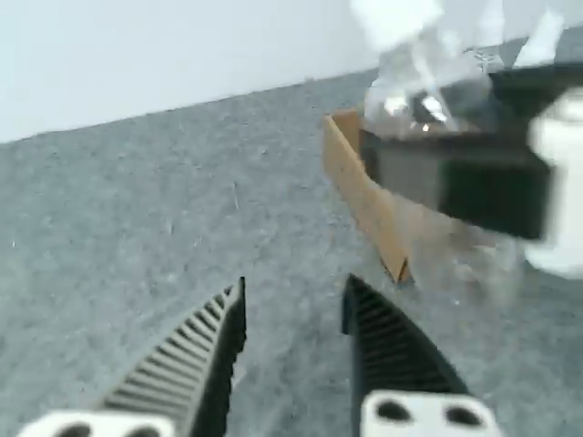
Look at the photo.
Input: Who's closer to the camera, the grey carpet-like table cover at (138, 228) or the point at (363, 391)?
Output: point at (363, 391)
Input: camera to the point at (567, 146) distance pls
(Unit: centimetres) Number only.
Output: 8.3
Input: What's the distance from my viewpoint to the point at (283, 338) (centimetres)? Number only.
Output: 25.9
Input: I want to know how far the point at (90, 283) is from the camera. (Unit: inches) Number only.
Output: 12.0
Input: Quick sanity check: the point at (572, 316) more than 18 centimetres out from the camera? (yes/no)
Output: Yes
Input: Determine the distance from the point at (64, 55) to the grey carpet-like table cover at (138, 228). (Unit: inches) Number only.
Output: 8.6
